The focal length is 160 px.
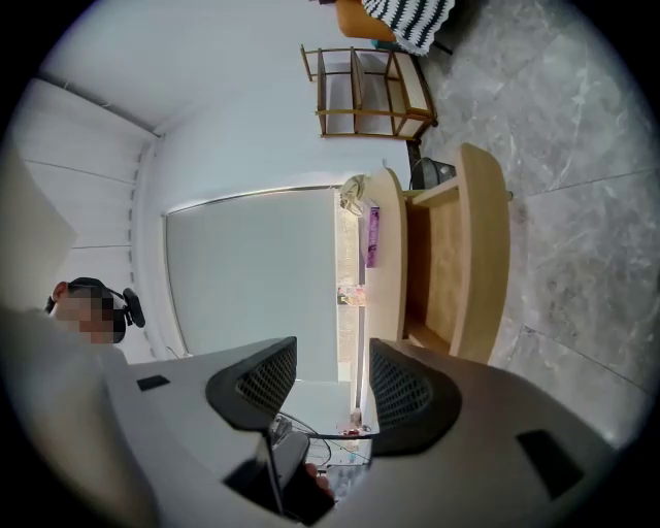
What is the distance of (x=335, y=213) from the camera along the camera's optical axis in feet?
3.809

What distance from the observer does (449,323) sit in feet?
0.984

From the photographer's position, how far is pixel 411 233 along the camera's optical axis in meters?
0.462

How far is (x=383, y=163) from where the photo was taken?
2.988ft

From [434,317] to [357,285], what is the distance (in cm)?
89.0

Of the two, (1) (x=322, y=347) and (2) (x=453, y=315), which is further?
(1) (x=322, y=347)

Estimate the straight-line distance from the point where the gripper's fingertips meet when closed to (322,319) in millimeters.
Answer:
1207

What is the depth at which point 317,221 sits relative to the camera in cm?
117.0

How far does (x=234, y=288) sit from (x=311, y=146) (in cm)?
131.2

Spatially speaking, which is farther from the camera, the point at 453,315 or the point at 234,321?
the point at 234,321

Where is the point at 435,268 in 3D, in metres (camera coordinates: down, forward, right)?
(0.015, 0.355, 0.264)

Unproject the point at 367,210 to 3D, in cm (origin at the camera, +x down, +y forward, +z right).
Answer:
(-18.6, 53.2, 12.5)

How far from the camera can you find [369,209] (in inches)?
19.79

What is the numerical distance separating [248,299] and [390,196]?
4.448 feet

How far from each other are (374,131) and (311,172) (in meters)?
0.543

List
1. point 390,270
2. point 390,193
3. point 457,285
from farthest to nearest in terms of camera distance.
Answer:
point 390,270 > point 390,193 > point 457,285

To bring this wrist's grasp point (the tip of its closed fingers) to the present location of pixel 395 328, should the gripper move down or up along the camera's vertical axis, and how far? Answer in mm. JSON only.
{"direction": "down", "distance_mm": 116}

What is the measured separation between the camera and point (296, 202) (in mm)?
1165

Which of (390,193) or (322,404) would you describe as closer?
(390,193)

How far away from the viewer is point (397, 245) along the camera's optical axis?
344 millimetres

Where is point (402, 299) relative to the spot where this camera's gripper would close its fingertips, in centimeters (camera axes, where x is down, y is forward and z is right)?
(3.3, 23.2, 17.0)

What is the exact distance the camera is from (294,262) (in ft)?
3.956

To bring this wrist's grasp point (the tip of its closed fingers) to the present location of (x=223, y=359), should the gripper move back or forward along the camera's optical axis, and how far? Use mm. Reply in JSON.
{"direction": "back", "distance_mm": 50}

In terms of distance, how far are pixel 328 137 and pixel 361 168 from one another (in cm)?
33.4

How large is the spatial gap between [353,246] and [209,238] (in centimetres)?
133.1

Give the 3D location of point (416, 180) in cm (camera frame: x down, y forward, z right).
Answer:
(-56.2, 91.8, 57.2)

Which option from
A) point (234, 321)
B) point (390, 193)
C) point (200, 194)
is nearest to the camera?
point (390, 193)
